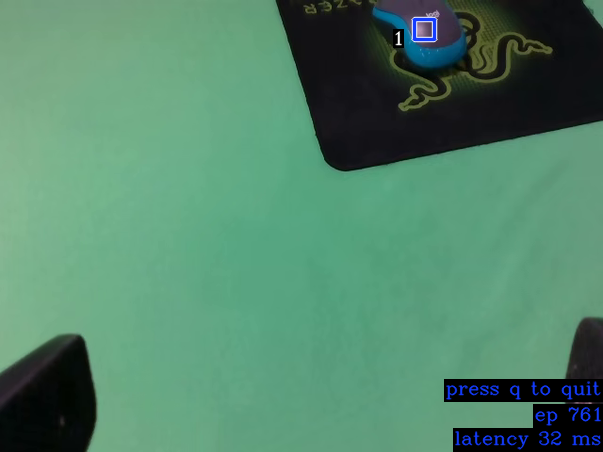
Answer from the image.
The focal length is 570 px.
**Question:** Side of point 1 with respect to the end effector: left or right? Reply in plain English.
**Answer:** Right for point 1.

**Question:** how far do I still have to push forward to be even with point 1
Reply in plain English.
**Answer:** Estimated 403 millimetres.

